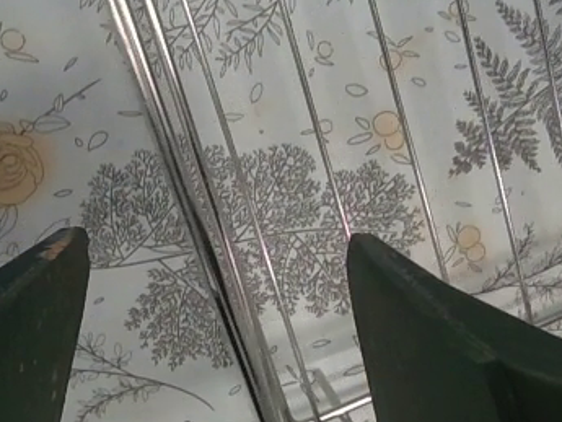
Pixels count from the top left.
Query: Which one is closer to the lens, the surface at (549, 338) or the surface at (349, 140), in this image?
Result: surface at (549, 338)
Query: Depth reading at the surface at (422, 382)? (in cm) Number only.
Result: 10.0
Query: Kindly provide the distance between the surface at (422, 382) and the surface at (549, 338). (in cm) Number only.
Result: 1.9
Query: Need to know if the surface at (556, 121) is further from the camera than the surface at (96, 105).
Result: Yes
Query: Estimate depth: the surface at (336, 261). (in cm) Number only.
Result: 25.4
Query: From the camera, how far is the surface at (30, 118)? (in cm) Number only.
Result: 21.1
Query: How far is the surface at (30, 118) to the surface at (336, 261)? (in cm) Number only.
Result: 12.6
